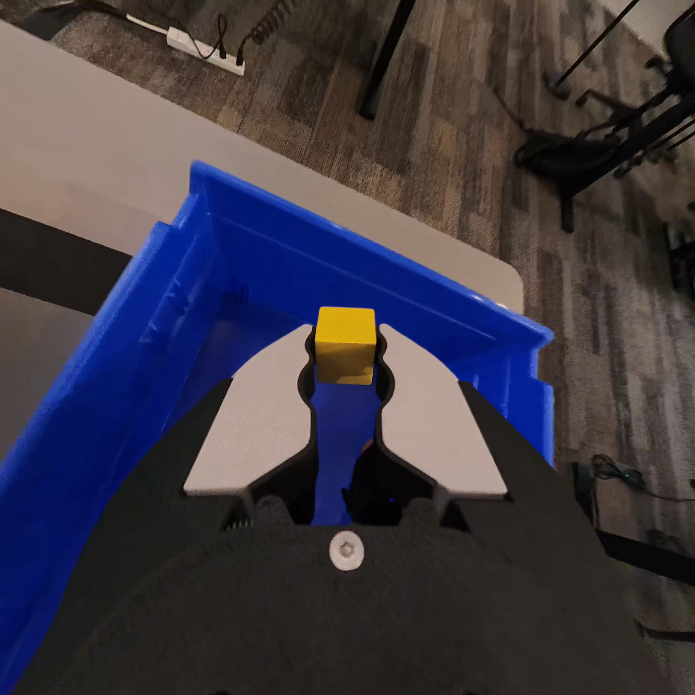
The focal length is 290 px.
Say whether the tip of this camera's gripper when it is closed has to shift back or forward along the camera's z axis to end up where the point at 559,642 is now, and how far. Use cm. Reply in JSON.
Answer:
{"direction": "back", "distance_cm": 10.4}

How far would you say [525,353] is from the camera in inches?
7.28

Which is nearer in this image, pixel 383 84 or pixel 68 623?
pixel 68 623

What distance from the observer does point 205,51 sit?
1090mm

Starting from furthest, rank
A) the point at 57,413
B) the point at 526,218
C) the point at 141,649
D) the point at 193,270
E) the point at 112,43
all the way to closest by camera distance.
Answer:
the point at 526,218 > the point at 112,43 > the point at 193,270 > the point at 57,413 > the point at 141,649

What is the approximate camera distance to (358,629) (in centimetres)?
4.1

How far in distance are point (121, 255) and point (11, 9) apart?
1512 mm

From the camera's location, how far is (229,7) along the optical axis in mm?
1215

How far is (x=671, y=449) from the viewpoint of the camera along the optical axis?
1.54 meters

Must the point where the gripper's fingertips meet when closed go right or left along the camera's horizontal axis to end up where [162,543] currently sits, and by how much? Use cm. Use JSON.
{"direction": "left", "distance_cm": 3.3}

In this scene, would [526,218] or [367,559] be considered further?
[526,218]

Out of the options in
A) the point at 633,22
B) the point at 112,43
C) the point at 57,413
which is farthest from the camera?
the point at 633,22

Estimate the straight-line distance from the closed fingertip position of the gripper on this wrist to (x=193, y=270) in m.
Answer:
0.09

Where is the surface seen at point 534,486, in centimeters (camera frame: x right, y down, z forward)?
(4.1, 3.0, 6.4)

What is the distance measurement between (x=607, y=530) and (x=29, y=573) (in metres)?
1.84

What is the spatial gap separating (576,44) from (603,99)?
0.86m

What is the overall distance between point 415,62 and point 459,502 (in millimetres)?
2209

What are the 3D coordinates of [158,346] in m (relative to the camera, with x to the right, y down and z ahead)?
(-0.093, 0.000, 0.143)

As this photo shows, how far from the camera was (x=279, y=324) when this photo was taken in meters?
0.23

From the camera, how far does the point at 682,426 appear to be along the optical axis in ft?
5.32

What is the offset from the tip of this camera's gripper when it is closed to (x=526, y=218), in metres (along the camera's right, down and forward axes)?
(0.969, -0.691, 1.437)

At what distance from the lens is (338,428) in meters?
0.22

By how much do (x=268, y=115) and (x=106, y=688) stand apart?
1506mm

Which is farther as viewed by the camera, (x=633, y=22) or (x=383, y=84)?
(x=633, y=22)

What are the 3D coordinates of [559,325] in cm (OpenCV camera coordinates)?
(107.1, -10.9, 147.0)

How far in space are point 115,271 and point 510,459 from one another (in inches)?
9.70

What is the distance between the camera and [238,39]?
3.925ft
